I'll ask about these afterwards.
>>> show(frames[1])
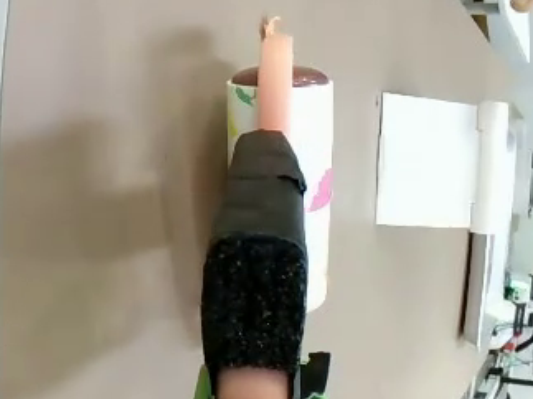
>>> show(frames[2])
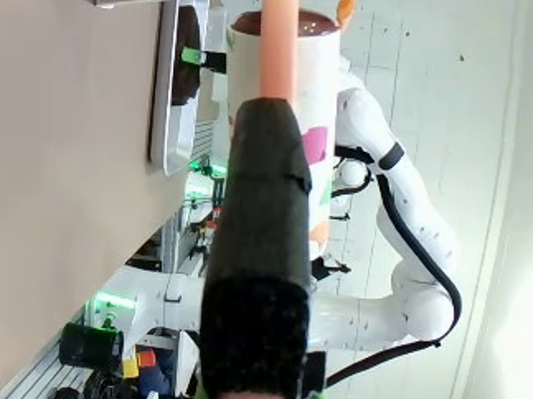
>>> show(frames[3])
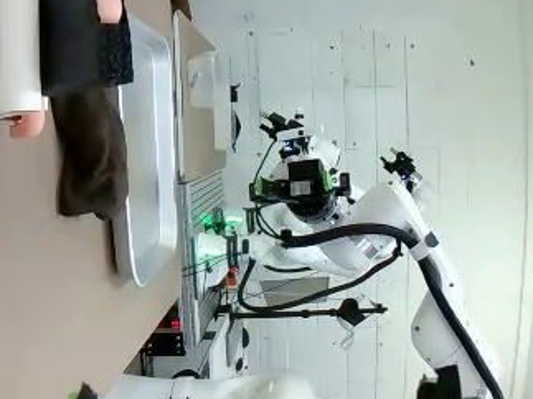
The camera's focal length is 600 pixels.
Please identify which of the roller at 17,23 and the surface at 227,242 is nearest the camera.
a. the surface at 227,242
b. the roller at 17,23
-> b.
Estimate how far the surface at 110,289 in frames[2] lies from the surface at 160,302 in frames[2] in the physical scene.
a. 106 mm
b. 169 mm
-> a.
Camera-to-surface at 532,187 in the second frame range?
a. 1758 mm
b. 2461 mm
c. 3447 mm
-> c.
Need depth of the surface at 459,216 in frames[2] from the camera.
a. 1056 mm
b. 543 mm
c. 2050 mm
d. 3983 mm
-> d.
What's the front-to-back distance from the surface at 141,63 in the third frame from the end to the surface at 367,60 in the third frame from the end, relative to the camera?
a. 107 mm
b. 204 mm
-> b.
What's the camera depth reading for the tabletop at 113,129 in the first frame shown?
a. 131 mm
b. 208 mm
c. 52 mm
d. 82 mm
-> b.
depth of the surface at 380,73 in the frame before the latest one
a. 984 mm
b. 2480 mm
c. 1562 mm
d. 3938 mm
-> d.
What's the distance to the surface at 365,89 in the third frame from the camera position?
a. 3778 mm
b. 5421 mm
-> a.
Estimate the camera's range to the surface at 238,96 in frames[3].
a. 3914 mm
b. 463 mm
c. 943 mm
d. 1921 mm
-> a.
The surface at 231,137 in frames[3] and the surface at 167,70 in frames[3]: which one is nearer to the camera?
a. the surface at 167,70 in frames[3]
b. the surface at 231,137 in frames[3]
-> a.
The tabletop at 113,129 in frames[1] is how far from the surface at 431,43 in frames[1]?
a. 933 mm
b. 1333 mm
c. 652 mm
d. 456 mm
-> d.
